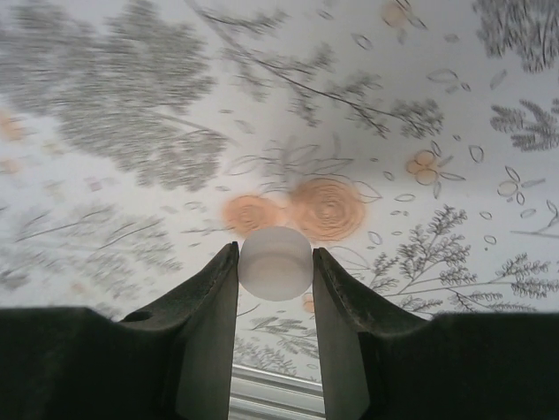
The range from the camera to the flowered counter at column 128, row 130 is 17.7cm.
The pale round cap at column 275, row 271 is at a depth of 13.7cm.
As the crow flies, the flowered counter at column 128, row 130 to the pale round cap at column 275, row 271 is 10.7cm.
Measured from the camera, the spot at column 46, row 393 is 3.1cm away.
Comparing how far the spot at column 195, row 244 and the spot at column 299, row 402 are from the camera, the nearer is the spot at column 195, row 244.
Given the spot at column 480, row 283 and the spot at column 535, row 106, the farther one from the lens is the spot at column 480, row 283.
